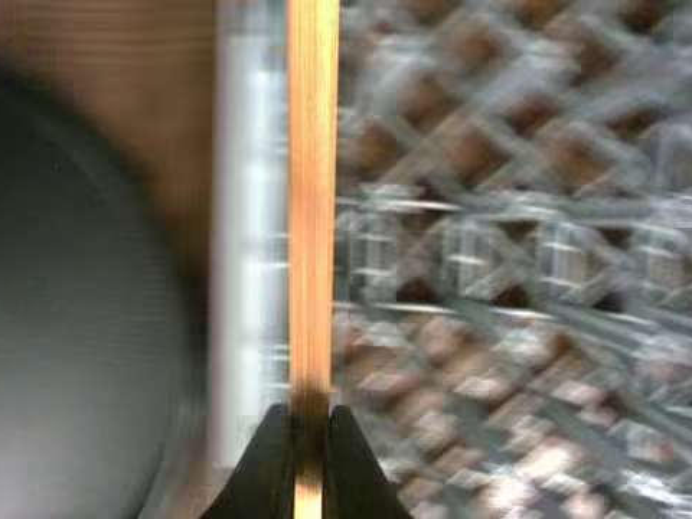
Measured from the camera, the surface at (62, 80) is 253mm away.
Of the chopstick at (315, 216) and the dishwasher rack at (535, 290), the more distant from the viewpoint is the dishwasher rack.
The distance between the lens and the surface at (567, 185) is 261mm.
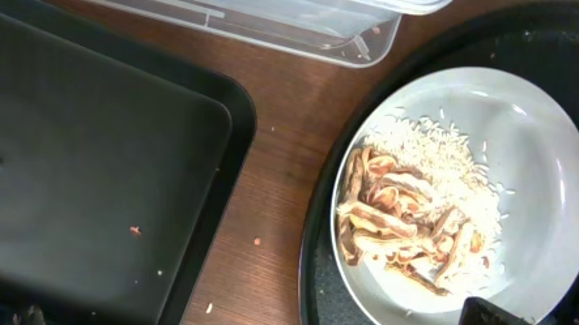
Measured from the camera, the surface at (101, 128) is 253mm away.
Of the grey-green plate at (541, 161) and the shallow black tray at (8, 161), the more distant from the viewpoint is the grey-green plate.
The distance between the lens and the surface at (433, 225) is 286mm.
